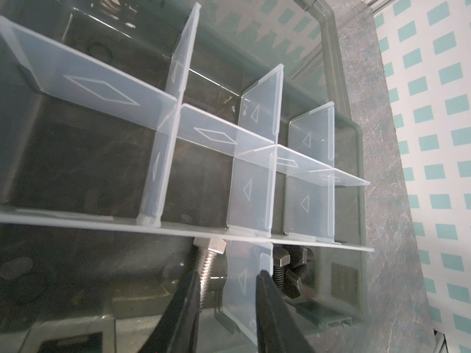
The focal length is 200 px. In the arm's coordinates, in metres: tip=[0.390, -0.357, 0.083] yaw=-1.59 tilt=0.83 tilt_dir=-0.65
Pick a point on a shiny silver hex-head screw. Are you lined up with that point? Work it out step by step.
Shiny silver hex-head screw: at (209, 259)
Where the gripper would land if lowered straight down: (177, 257)
Error right in the image ≈ 0.017 m
Error up in the image ≈ -0.001 m
Image right, in the arm's axes = (cos(yaw), sin(yaw)) = (cos(-1.59), sin(-1.59)) = (-0.019, -1.000)
Image up, in the arm's axes = (-sin(yaw), cos(yaw)) = (1.000, -0.019)
Move = error right · image right + error up · image up = 0.017 · (-0.019, -1.000) + (-0.001) · (1.000, -0.019) = (-0.001, -0.017) m
New position = tip + move = (0.390, -0.357) + (-0.001, -0.017) = (0.389, -0.374) m
Length of the move = √((-0.001)² + (-0.017)²) = 0.017 m
Lined up (within 0.02 m)? 0.017 < 0.02, so yes
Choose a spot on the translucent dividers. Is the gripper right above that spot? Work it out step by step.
Translucent dividers: at (112, 88)
Where the gripper would land if lowered straight down: (177, 257)
Error right in the image ≈ -0.054 m
Error up in the image ≈ 0.092 m
Image right, in the arm's axes = (cos(yaw), sin(yaw)) = (cos(-1.59), sin(-1.59)) = (-0.019, -1.000)
Image up, in the arm's axes = (-sin(yaw), cos(yaw)) = (1.000, -0.019)
Move = error right · image right + error up · image up = -0.054 · (-0.019, -1.000) + 0.092 · (1.000, -0.019) = (0.093, 0.052) m
New position = tip + move = (0.390, -0.357) + (0.093, 0.052) = (0.483, -0.305) m
Length of the move = √(0.093² + 0.052²) = 0.107 m
Lined up (within 0.02 m)? 0.107 ≥ 0.02, so no
